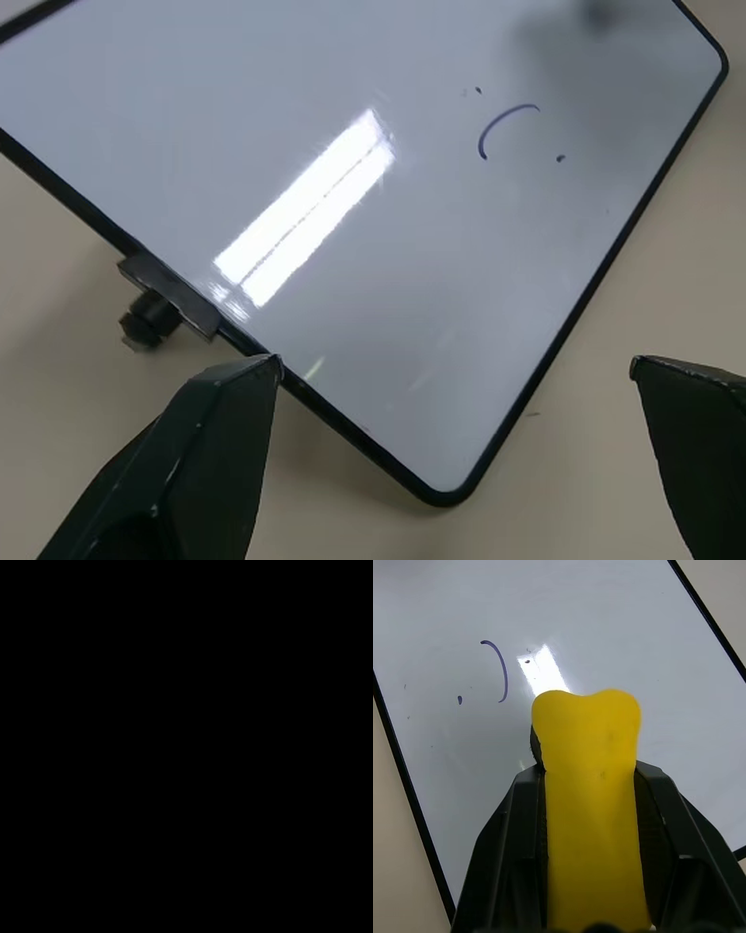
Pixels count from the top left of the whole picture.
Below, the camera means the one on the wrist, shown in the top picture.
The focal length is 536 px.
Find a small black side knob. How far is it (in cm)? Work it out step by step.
Location: (147, 320)
Opposite edges: (130, 306), (163, 339)
Apparent span = √((163 - 130)² + (339 - 306)²) = 47 px
Real span ≈ 1.1 cm
Distance from the camera = focal length × real span / apparent span = 536 × 1.1 / 47 = 12.5 cm
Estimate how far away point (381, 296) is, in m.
0.176
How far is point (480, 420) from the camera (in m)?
0.182
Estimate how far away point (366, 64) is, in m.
0.190
